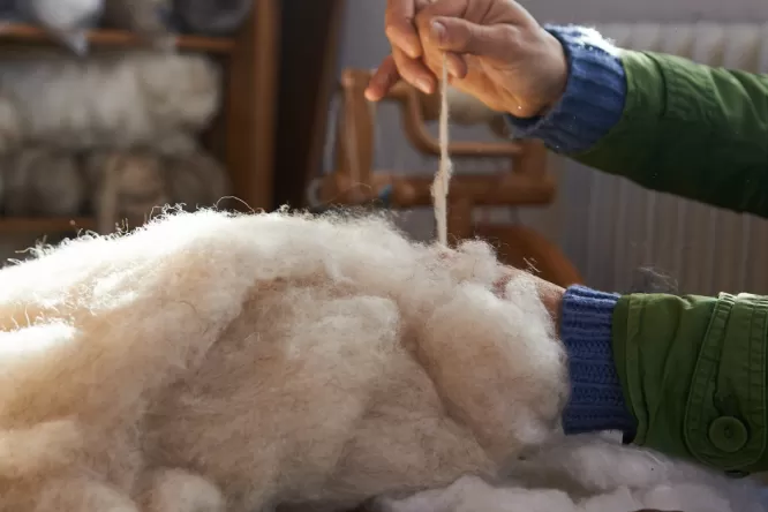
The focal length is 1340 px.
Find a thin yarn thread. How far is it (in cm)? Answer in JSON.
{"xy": [444, 163], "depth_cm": 105.9}
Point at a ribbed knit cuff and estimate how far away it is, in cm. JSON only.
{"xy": [592, 364], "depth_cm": 91.6}
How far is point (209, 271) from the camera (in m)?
0.86
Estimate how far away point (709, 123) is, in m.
1.26
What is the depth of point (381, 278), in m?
0.91
